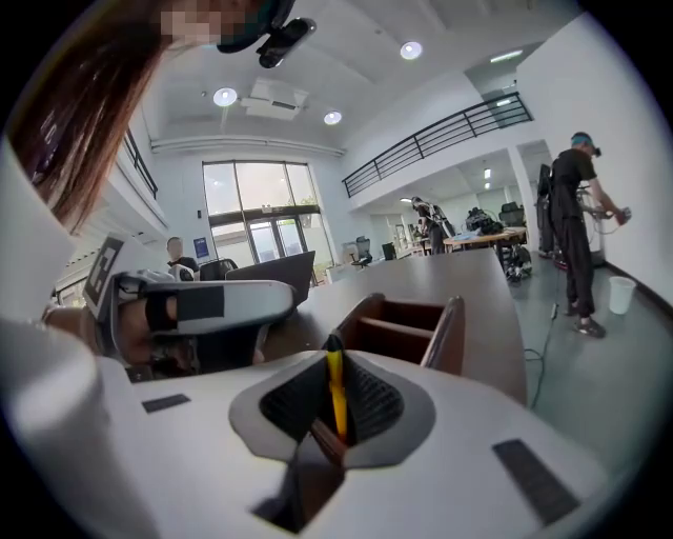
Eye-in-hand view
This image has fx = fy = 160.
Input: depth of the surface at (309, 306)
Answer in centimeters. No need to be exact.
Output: I'd estimate 62 cm.
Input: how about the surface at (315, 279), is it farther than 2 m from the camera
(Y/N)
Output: Y
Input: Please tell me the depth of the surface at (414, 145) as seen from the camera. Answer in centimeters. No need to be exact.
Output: Around 328 cm.
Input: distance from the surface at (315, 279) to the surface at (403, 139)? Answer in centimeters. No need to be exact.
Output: I'd say 474 cm.
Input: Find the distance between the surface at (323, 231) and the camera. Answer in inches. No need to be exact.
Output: It's about 198 in away.
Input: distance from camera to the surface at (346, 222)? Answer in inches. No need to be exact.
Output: I'd say 206 in.
